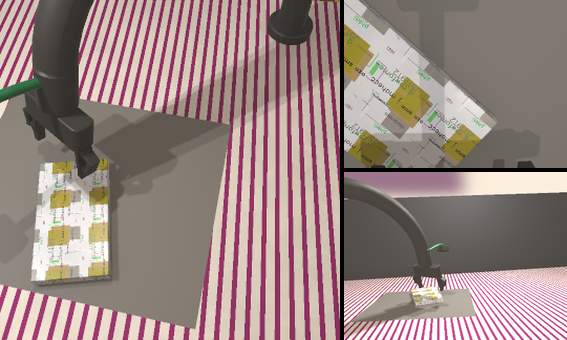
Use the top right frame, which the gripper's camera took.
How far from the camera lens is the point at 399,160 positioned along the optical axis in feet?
0.613

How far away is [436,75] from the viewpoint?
17.8 cm

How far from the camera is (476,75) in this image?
0.647 feet

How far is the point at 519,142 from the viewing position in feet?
0.659

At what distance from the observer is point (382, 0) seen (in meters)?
0.196

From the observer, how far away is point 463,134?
0.181 m

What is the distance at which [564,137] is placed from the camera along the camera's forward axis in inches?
7.79

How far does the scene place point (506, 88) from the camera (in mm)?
197
